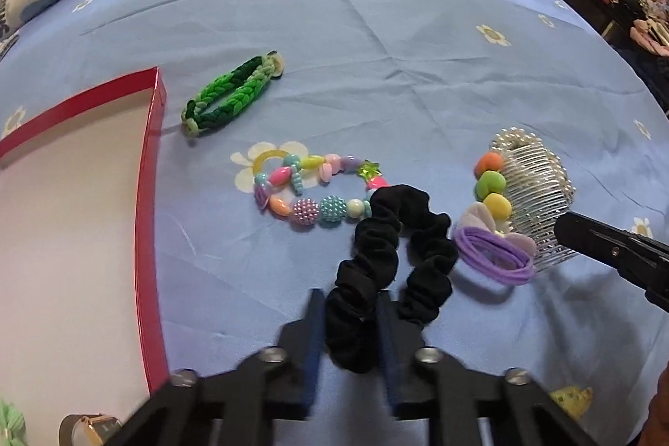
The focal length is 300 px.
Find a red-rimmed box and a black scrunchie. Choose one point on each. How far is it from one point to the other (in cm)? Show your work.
Red-rimmed box: at (145, 205), depth ≈ 12.3 cm
Black scrunchie: at (392, 234), depth ≈ 13.3 cm
Offset across the image ≈ 12.3 cm
Depth offset = 13.3 - 12.3 = 1.0 cm
Straight-line distance = √(offset across the image² + depth offset²) = √(12.3² + 1.0²) = 12.3 cm
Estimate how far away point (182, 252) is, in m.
0.131
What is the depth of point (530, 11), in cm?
40.0
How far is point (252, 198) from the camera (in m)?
0.150
